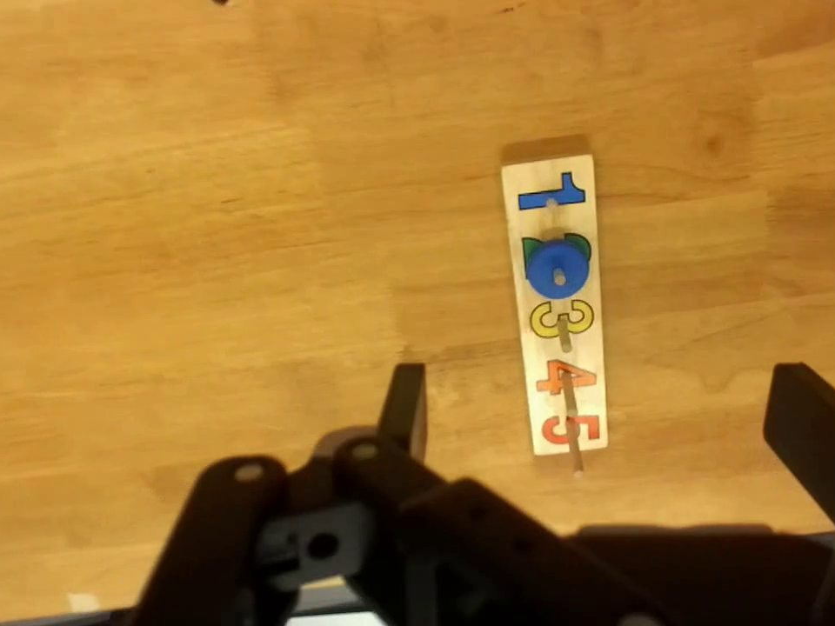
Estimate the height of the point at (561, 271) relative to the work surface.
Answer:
It's 1.8 centimeters up.
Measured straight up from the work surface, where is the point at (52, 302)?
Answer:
It's 0.0 centimeters up.
